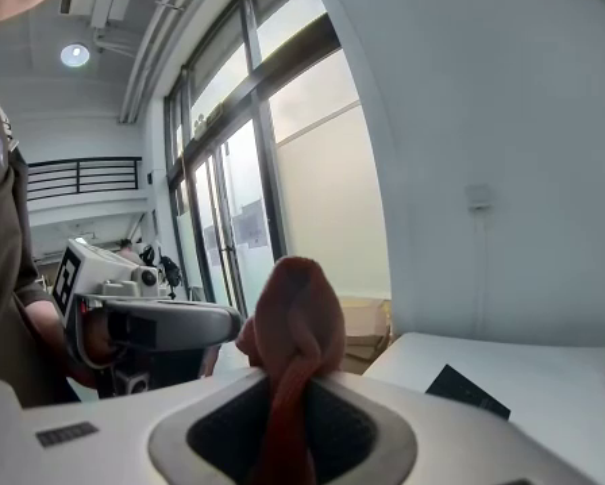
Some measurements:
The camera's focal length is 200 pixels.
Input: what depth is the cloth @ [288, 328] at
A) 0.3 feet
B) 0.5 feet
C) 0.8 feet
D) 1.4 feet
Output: A
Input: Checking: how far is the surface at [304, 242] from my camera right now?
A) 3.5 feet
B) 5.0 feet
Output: B
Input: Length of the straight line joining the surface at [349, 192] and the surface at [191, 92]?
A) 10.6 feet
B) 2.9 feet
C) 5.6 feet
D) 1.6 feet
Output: A
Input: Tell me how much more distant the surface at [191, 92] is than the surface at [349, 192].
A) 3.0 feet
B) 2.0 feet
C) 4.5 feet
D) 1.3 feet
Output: C
